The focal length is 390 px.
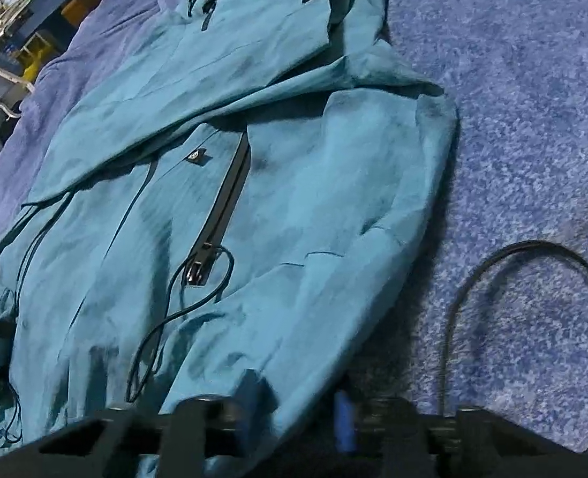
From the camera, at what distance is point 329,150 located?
29.2 centimetres

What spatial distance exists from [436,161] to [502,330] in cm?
11.5

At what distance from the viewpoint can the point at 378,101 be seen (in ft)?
0.97

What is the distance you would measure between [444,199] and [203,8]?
66.6cm

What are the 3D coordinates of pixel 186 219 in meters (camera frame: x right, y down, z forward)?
(-0.096, -0.018, 0.346)

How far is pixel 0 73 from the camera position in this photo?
1.27 metres

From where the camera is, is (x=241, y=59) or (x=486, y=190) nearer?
(x=486, y=190)

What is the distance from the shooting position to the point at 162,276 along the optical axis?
321 mm

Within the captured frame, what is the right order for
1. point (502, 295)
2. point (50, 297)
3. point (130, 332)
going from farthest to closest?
point (50, 297) → point (130, 332) → point (502, 295)

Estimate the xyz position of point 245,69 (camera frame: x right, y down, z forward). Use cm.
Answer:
(-5.3, -18.5, 40.1)

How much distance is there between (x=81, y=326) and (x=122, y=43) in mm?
953

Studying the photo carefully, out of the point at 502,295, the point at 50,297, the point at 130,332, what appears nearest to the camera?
the point at 502,295

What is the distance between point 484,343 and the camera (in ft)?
0.60

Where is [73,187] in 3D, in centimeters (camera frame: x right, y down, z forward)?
(-33.1, -8.5, 52.9)

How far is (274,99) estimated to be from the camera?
0.37 metres

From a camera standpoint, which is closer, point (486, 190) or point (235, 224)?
point (486, 190)

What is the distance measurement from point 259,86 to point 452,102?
190 millimetres

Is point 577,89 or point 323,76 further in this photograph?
point 323,76

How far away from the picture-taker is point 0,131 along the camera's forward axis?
228.9cm

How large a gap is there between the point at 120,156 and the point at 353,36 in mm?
335

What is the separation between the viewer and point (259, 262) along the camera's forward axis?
0.29 metres

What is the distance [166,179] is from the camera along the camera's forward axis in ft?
1.25

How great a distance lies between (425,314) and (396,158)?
10.8 centimetres
